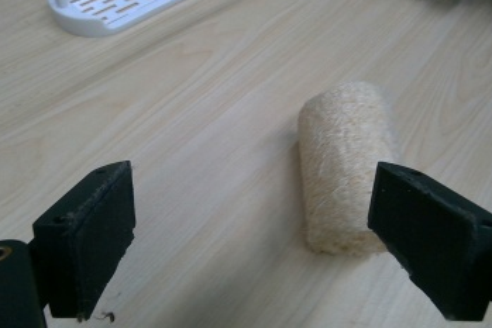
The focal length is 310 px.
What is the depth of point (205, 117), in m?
0.200
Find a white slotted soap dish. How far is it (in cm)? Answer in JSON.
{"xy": [106, 10], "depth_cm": 25.0}
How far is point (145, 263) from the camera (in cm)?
14.9
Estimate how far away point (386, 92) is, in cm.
22.8
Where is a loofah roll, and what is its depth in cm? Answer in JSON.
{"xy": [347, 141], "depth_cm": 14.1}
